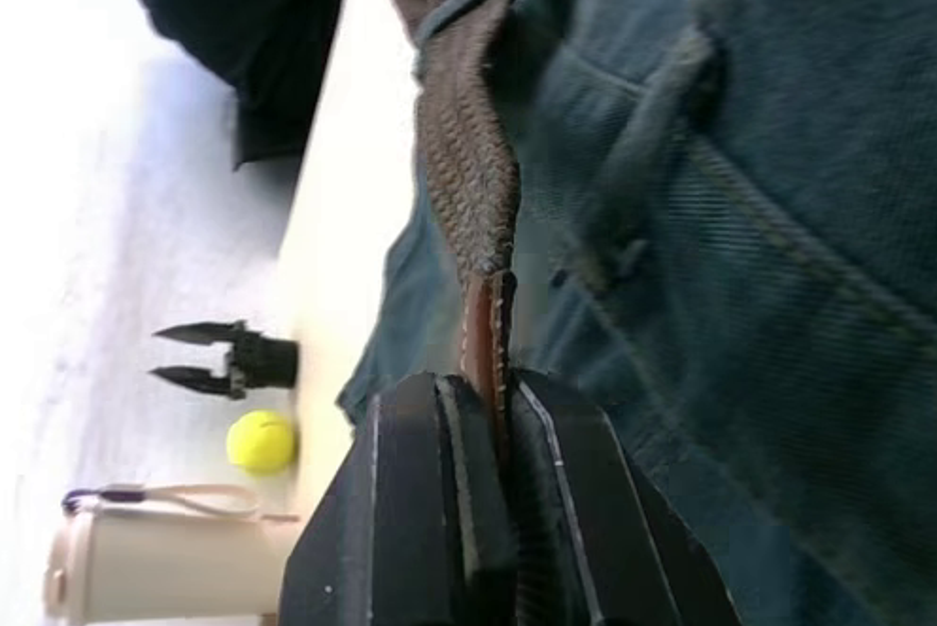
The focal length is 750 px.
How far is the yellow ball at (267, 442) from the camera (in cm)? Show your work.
Actual span ~ 6.6 cm
Endpoints: (227, 442), (295, 442)
Apparent span = 295 - 227 = 68 px
Depth = focal length * actual span / apparent span = 750 * 6.6 / 68 = 72.8 cm
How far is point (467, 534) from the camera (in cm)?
6.5
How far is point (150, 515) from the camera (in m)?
0.545
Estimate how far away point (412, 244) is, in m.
0.416
